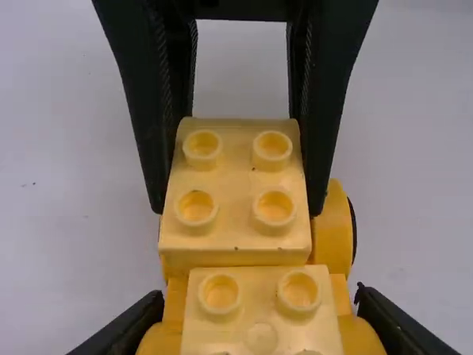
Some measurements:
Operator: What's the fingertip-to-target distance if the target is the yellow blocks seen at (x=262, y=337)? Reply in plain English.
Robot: Straight-line range from the fingertips to the yellow blocks seen at (x=262, y=337): 3.5 centimetres.
